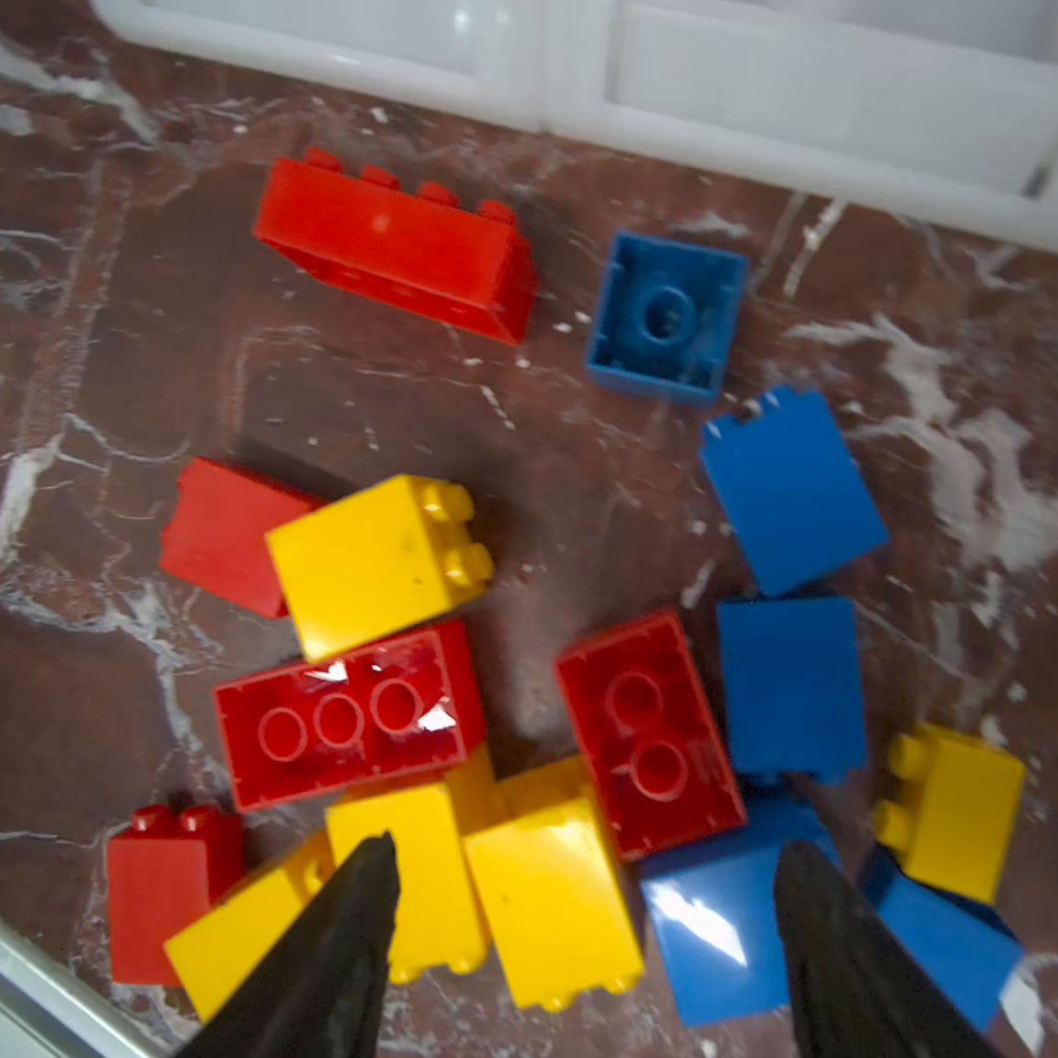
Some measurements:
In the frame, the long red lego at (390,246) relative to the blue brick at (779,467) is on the left.
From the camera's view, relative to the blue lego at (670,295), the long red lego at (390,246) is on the left.
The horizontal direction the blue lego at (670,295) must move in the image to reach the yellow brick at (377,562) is left.
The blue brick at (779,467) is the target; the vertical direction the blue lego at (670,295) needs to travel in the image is down.
